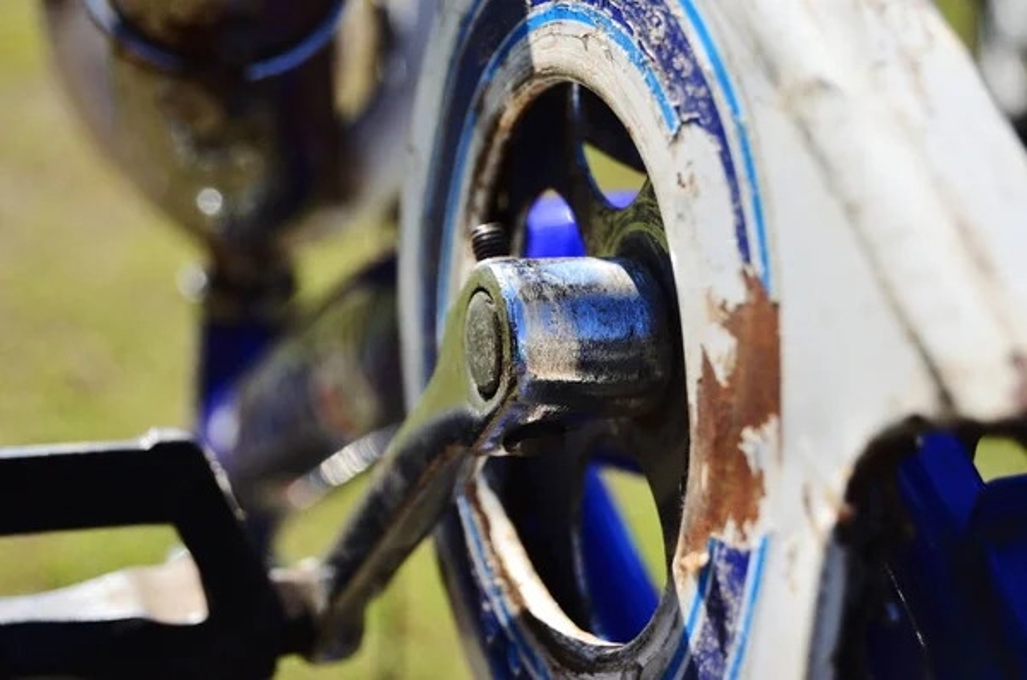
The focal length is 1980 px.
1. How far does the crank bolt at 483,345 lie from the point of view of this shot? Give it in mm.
304
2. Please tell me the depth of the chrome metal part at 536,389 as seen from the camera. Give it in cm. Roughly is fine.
29
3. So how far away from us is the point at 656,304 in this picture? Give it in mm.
294
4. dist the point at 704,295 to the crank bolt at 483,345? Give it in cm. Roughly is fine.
5
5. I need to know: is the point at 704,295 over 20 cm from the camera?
yes
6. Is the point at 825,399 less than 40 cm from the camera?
yes
